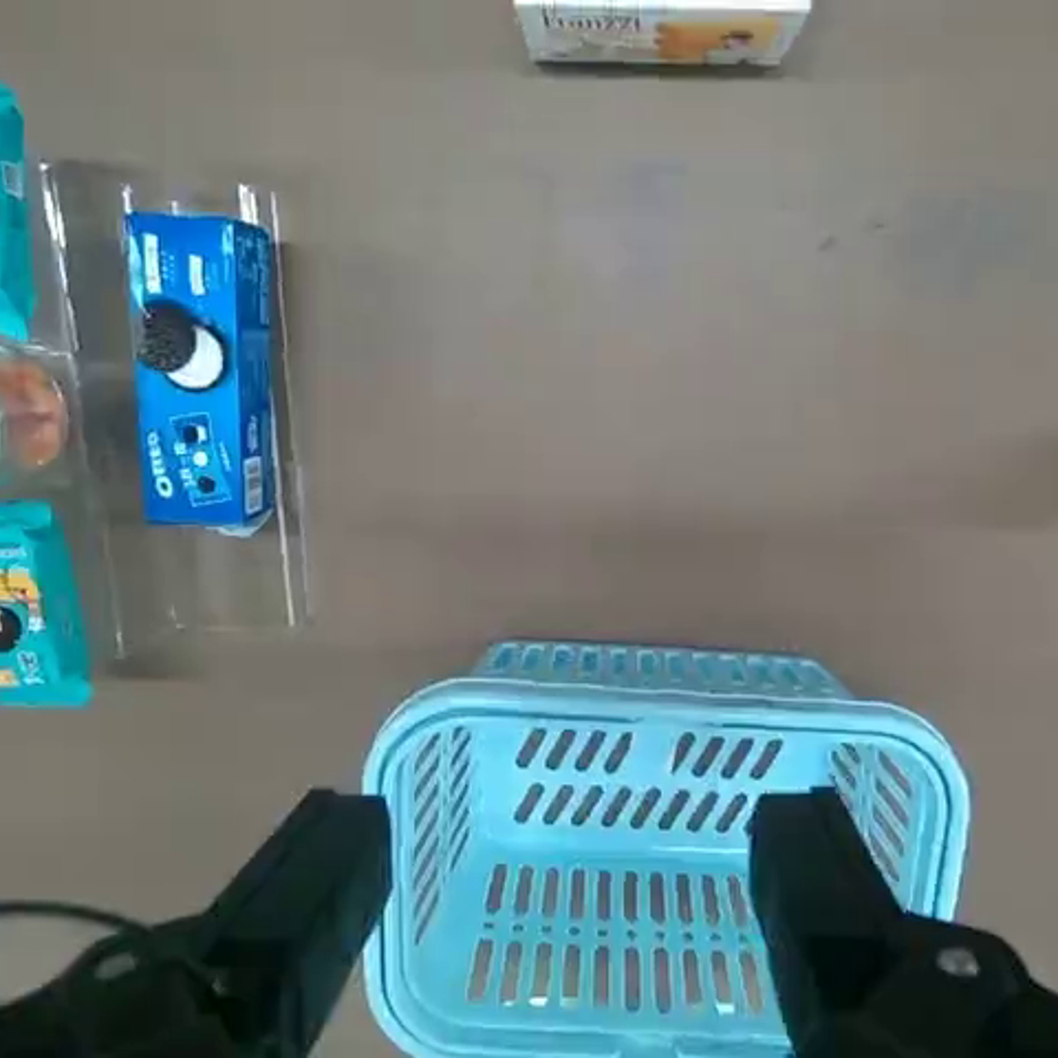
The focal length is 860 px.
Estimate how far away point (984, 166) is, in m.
0.546
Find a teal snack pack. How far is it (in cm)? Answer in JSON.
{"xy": [14, 563], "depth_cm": 46.5}
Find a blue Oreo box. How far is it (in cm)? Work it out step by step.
Position in the image: (199, 270)
Opposite edges: (200, 217), (200, 523)
Size in pixels = 523 - 217 = 306 px
Real size ~ 17.3 cm
Distance = focal length * real size / size in pixels = 860 * 17.3 / 306 = 48.6 cm
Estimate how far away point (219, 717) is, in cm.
62.2
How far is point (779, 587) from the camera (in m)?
0.607
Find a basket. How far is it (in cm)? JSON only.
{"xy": [571, 787], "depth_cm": 63.9}
